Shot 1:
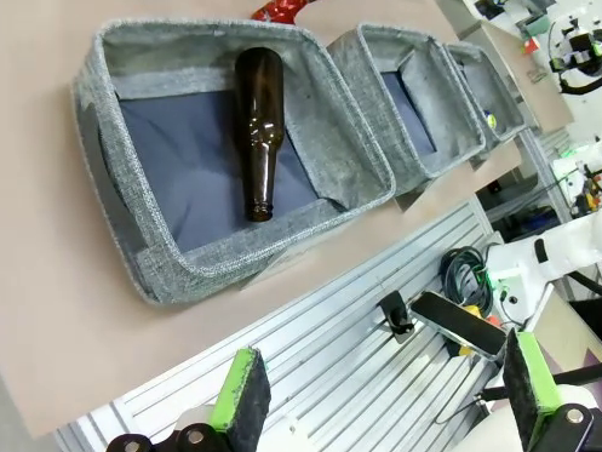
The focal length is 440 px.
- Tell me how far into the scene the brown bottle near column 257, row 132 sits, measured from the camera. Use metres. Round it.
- about 0.42 m
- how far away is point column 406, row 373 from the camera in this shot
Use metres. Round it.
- about 0.71 m
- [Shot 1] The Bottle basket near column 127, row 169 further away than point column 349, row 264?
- no
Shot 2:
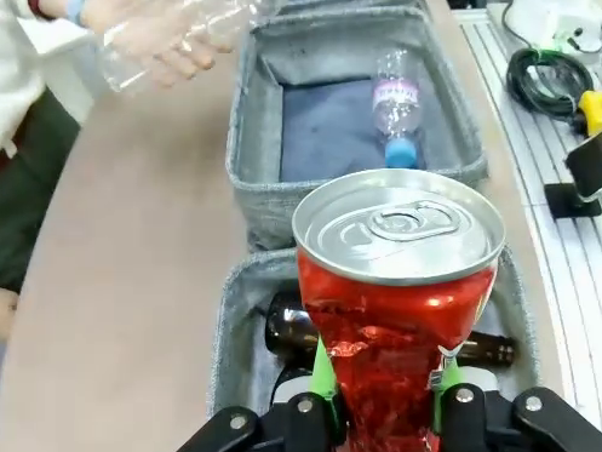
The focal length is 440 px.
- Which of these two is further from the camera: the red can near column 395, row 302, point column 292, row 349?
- point column 292, row 349
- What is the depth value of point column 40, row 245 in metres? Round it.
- about 0.52 m
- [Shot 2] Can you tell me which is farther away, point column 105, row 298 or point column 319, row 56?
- point column 319, row 56
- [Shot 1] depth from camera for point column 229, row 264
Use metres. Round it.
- about 0.30 m
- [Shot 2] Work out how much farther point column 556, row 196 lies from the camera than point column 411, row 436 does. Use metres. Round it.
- about 0.44 m
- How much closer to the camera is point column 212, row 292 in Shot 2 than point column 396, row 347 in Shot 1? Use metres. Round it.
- 0.29 m
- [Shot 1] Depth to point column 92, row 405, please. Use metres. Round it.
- about 0.29 m
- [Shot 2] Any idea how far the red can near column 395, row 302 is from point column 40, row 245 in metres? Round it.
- about 0.56 m
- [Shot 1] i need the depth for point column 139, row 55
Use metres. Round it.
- about 0.36 m
